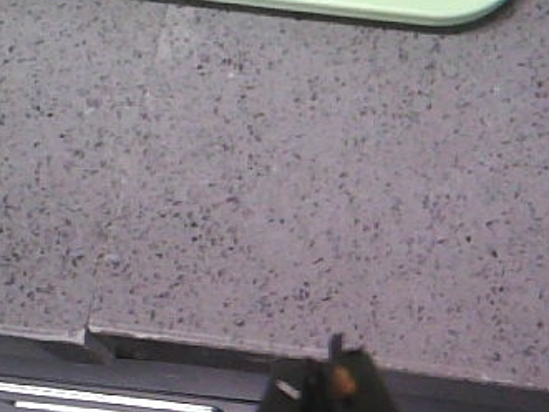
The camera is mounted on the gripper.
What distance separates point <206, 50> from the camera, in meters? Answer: The depth is 0.323 m.
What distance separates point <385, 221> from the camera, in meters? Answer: Close to 0.288 m.
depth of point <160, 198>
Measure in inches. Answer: Somewhere near 11.8 in.
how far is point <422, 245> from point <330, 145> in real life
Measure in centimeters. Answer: roughly 5.1 cm
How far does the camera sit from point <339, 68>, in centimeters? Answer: 31.5 cm or so.
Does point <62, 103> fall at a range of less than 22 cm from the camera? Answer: Nope
